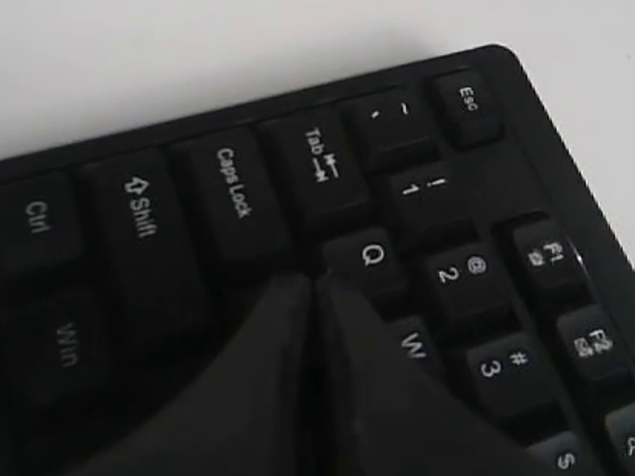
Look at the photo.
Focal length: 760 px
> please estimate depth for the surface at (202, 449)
2.7 inches or so.
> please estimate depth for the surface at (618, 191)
7.7 inches or so.
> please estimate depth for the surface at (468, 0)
8.1 inches or so.
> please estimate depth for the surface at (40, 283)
5.4 inches or so.
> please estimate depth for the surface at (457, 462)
2.6 inches or so.
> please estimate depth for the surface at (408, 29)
7.8 inches or so.
